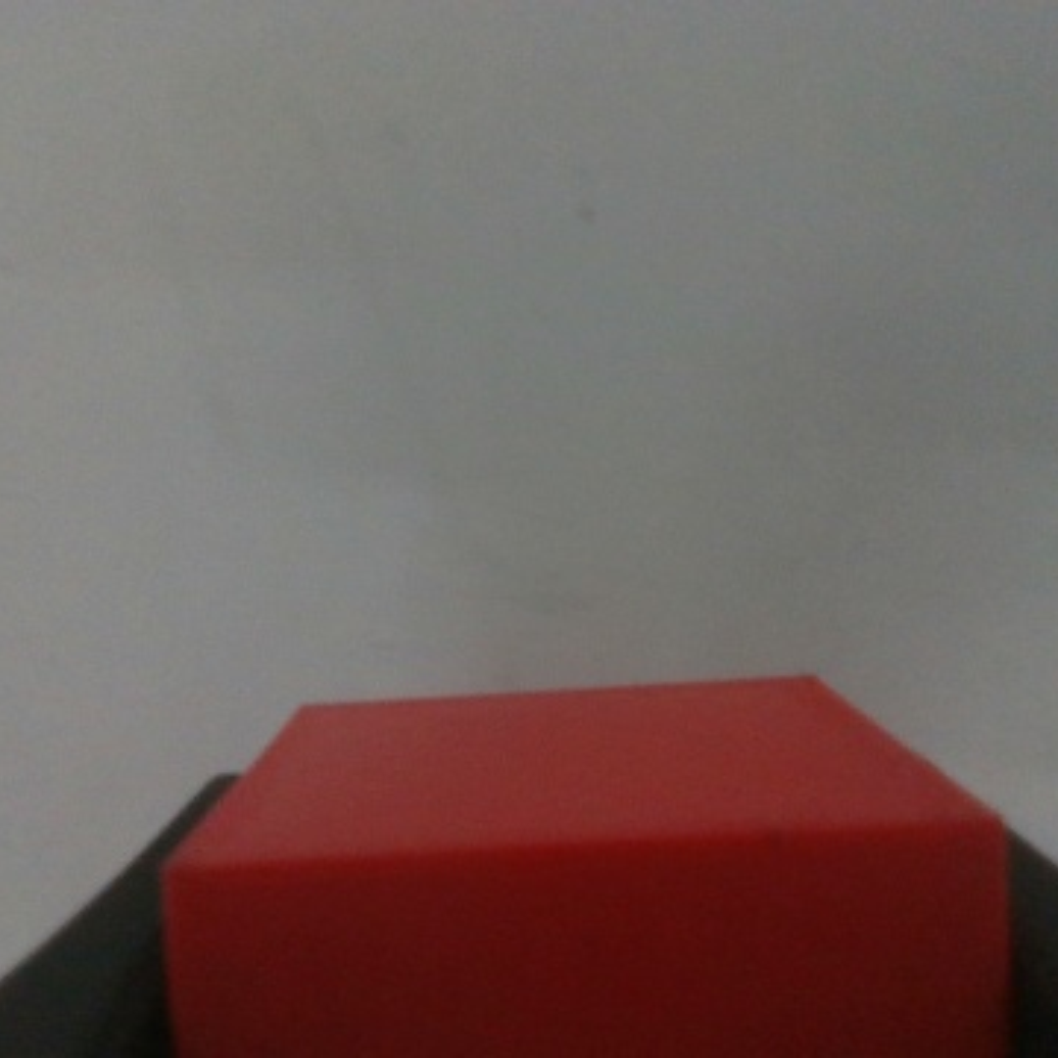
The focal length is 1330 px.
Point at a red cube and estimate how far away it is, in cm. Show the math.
Pixel: (580, 868)
Edges: (168, 868), (1006, 868)
Span in the image = 1006 - 168 = 838 px
Actual span ≈ 6.0 cm
Depth = focal length · actual span / span in the image = 1330 · 6.0 / 838 = 9.5 cm
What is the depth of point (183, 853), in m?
0.099
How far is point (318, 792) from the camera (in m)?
0.119
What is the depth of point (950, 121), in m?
0.181
